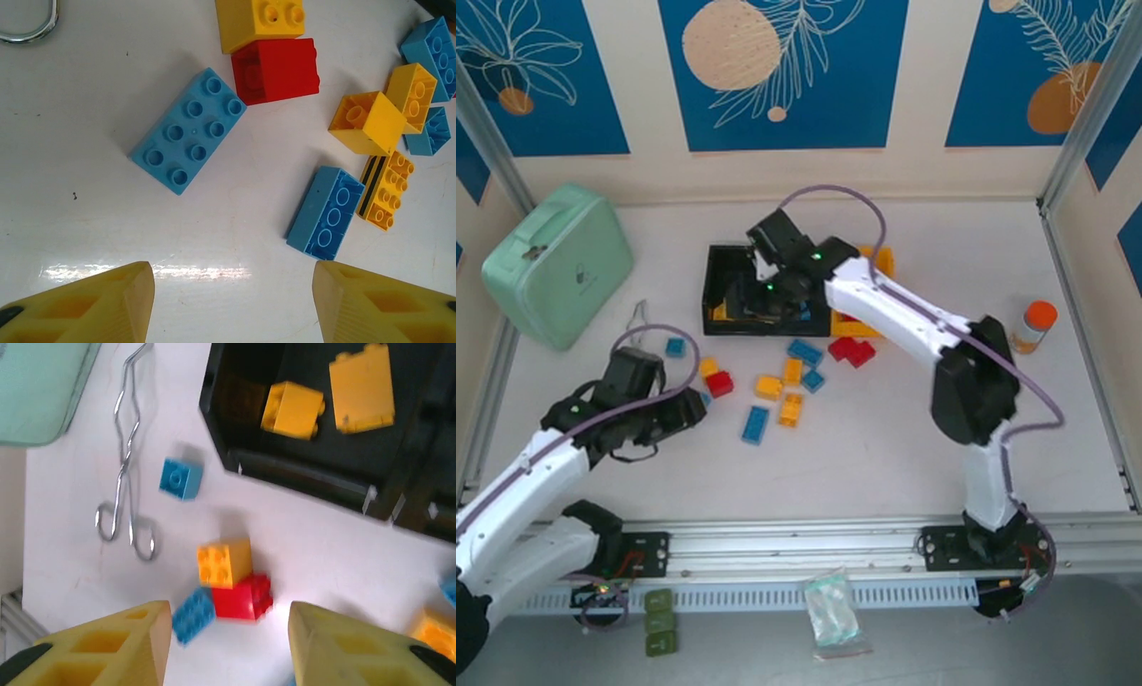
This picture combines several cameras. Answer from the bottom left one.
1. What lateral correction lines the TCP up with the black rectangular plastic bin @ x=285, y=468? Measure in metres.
right 0.036 metres
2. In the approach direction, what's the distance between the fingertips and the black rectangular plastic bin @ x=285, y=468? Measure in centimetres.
11.0 centimetres
